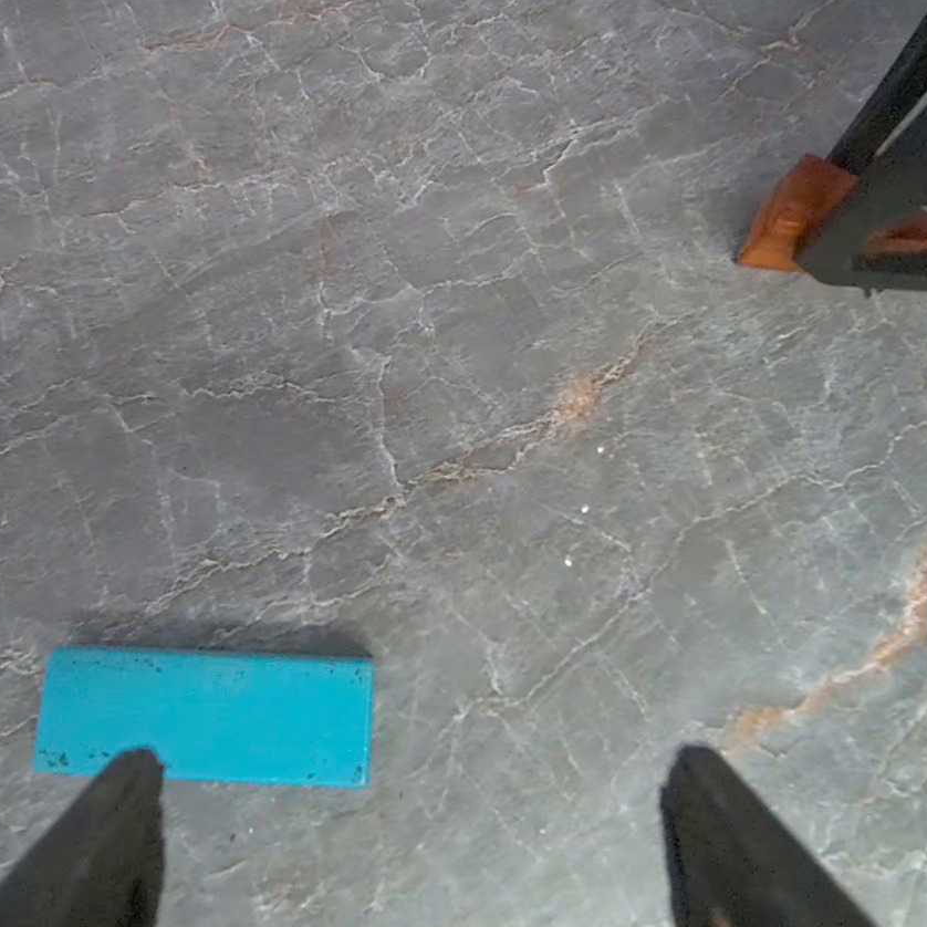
How far does the teal bar extend at its longest?
Options: 0.035 m | 0.090 m | 0.056 m | 0.143 m
0.090 m

